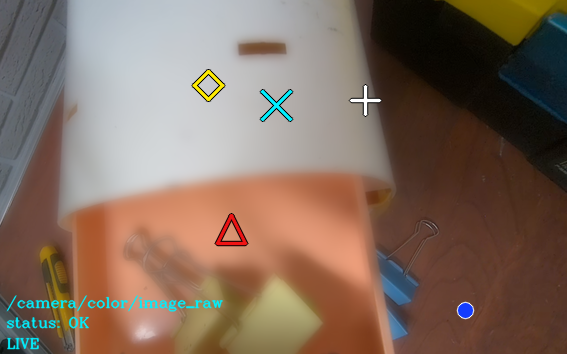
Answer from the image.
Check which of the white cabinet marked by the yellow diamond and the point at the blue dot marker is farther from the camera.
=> The point at the blue dot marker
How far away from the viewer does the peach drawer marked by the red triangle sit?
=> 18.2 cm
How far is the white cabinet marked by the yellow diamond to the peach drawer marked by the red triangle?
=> 8.6 cm
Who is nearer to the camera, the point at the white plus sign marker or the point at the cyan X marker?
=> The point at the cyan X marker
